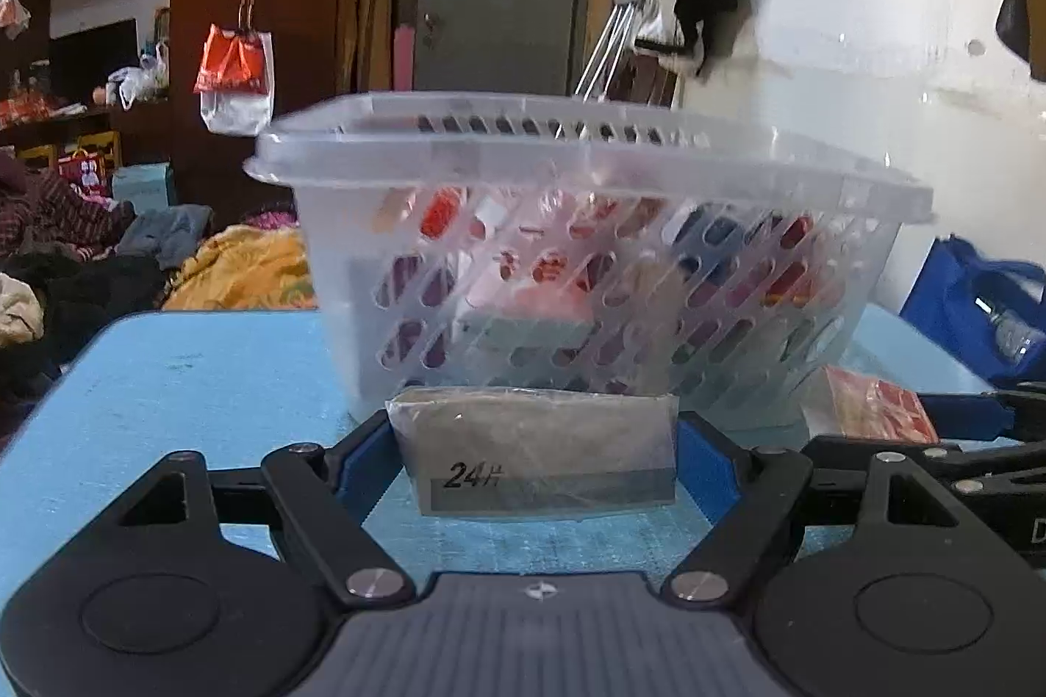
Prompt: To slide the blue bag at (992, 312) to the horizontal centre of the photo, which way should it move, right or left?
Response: Left

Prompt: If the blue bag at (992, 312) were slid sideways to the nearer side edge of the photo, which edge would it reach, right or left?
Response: Right

